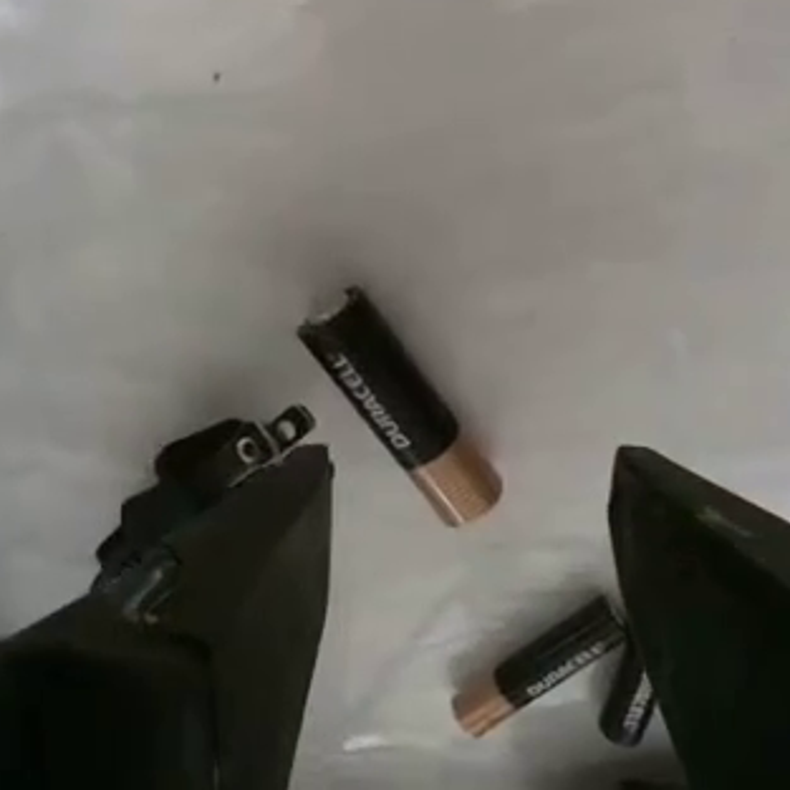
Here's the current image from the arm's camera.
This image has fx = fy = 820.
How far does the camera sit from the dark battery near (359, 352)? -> Approx. 154 millimeters.
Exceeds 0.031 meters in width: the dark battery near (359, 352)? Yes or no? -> No.
